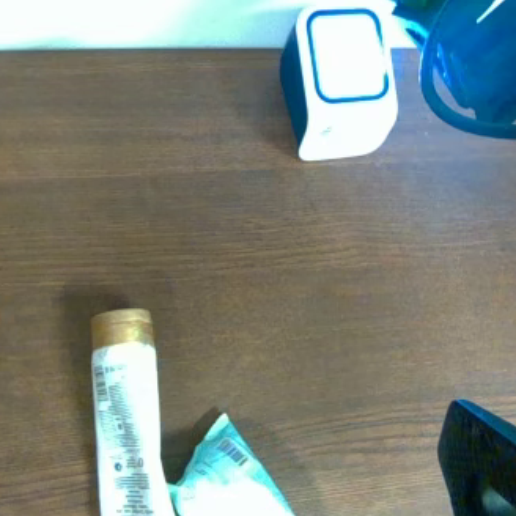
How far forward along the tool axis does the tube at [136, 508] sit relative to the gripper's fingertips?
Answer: About 16.4 cm.
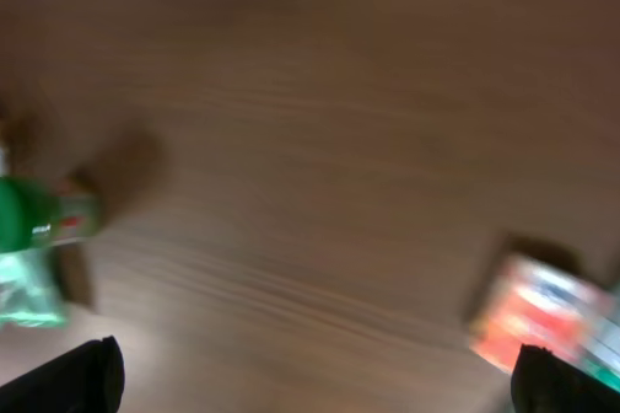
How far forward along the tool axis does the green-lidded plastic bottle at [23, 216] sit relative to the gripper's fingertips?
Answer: About 22.9 cm.
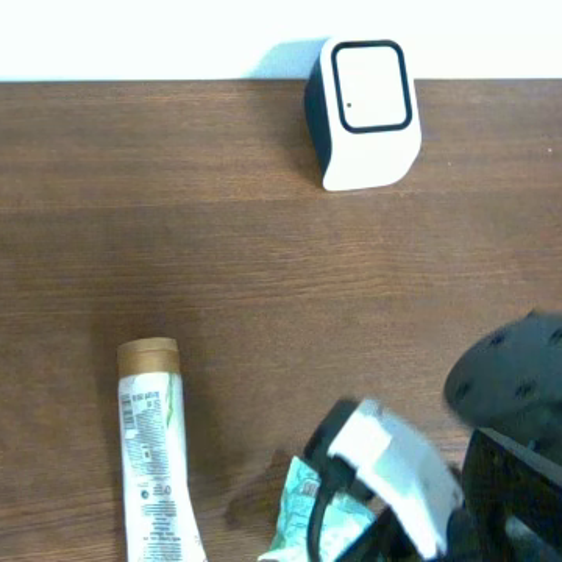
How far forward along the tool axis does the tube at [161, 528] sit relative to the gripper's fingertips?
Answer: About 16.7 cm.
